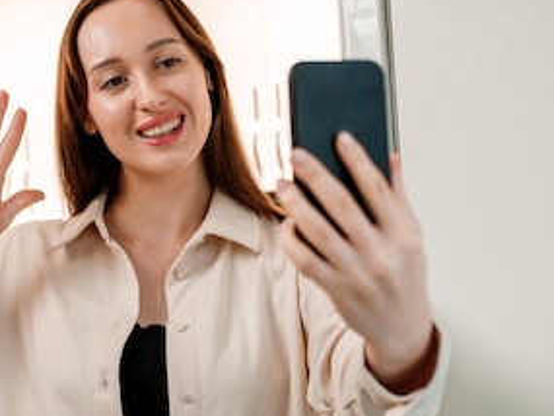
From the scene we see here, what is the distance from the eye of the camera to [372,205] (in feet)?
1.88

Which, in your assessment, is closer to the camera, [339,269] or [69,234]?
[339,269]

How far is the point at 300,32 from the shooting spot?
7.55 feet

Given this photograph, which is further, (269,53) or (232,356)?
(269,53)

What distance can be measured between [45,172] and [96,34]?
145 centimetres

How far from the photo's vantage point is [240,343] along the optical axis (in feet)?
3.42

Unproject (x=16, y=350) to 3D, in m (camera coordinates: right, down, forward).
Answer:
(-0.28, 0.15, 1.08)

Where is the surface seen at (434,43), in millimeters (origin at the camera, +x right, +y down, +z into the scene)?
(102, -107, 679)

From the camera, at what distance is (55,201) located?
2539mm

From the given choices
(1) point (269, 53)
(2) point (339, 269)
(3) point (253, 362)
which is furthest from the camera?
(1) point (269, 53)

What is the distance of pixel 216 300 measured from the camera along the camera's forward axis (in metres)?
1.06

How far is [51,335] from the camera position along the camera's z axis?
3.51ft

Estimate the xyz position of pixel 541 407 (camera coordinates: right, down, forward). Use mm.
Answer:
(169, 128, 667)

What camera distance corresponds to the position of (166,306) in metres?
1.12

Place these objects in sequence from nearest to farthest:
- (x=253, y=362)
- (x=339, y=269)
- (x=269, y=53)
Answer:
(x=339, y=269) < (x=253, y=362) < (x=269, y=53)

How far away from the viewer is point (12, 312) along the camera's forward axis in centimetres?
109

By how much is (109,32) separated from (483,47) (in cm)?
56

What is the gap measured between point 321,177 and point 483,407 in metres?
0.22

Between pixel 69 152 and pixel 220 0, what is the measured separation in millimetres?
1253

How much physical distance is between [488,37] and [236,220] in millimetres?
488

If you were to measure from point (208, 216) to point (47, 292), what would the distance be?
19 centimetres

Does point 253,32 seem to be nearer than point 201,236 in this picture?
No

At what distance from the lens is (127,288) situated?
108 centimetres
